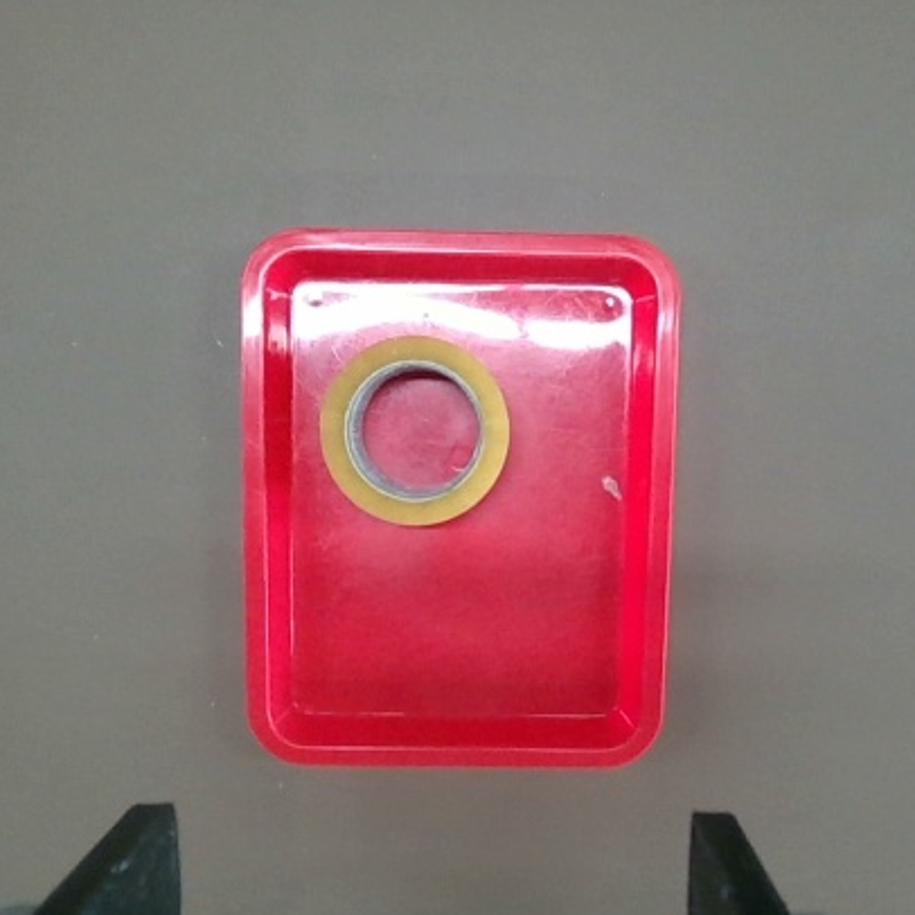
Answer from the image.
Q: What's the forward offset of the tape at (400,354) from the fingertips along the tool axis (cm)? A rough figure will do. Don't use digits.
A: Thirty-six centimetres.
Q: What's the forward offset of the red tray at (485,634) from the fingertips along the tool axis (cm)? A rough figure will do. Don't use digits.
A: Forty-one centimetres.
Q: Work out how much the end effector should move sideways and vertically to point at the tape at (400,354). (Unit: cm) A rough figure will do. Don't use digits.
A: Left by four centimetres, up by eleven centimetres.
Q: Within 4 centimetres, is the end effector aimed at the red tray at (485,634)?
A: No.
